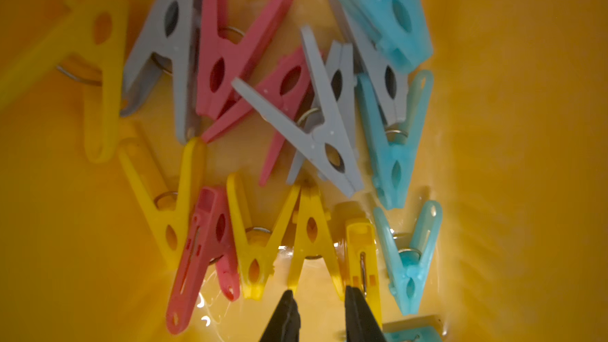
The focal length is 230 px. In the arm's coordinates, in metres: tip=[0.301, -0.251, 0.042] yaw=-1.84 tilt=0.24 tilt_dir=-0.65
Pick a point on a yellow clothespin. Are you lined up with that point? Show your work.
Yellow clothespin: pixel (312, 242)
Going straight down, the gripper lands at: (308, 261)
Gap right in the picture: about 0.001 m
Gap up in the picture: about 0.018 m
Picture right, in the arm's axes = (cos(yaw), sin(yaw)) = (cos(-1.84), sin(-1.84)) = (-0.266, -0.964)
Picture up, in the arm's axes = (-sin(yaw), cos(yaw)) = (0.964, -0.266)
Move = gap right * picture right + gap up * picture up = 0.001 * (-0.266, -0.964) + 0.018 * (0.964, -0.266) = (0.017, -0.006) m
Goal = tip + move = (0.301, -0.251) + (0.017, -0.006) = (0.318, -0.257) m
Distance to move = sqrt(0.017^2 + (-0.006)^2) = 0.018 m
Lined up (within 0.02 m)? 0.018 < 0.02, so yes
